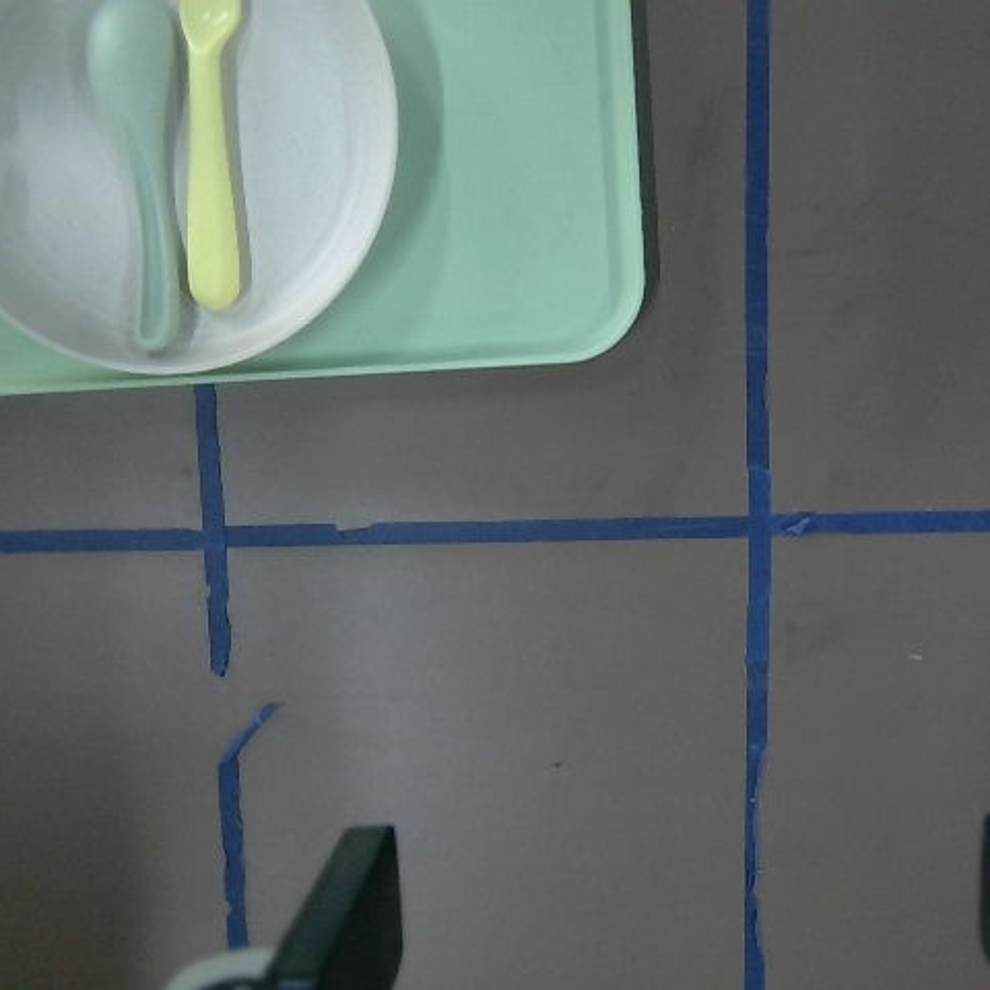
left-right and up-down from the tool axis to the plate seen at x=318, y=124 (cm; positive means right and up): (-14, 19)
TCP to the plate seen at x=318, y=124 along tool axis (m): 0.26
